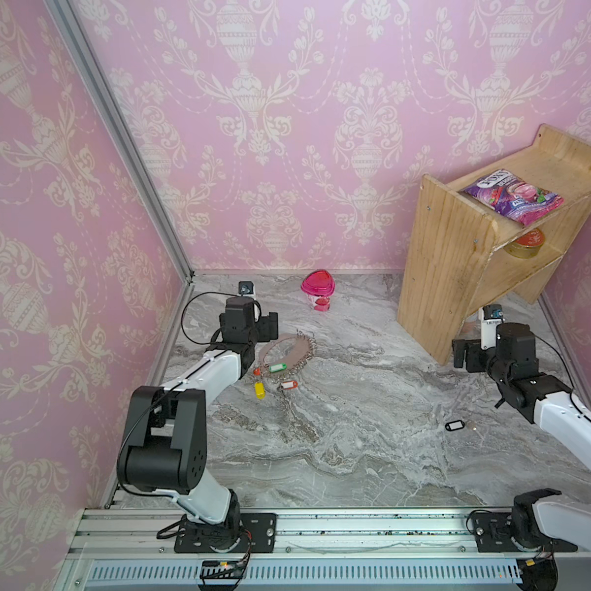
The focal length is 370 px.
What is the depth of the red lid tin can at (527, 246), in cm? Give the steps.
Real span ≈ 10.1 cm
Edges: (510, 256), (544, 236)
Apparent span = √((544 - 510)² + (256 - 236)²) = 39 px
Distance = focal length · real span / apparent span = 370 · 10.1 / 39 = 95.8 cm
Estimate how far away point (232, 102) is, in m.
0.865
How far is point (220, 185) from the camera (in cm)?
102.7
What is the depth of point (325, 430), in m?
0.889
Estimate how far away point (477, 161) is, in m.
0.968
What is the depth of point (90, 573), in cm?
70.9
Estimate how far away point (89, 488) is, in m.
0.800
